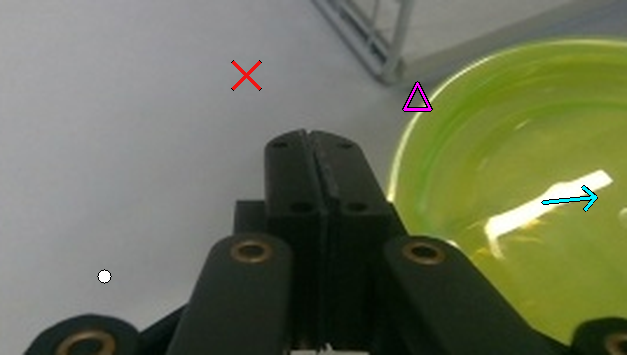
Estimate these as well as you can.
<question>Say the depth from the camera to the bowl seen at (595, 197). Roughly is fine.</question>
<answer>0.17 meters</answer>
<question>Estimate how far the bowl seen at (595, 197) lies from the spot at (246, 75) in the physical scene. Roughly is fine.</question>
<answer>0.13 meters</answer>
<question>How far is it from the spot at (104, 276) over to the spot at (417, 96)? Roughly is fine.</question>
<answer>0.13 meters</answer>
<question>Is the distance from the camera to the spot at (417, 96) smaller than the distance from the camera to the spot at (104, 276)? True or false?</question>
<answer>false</answer>
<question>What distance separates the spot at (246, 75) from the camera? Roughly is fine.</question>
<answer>0.21 meters</answer>
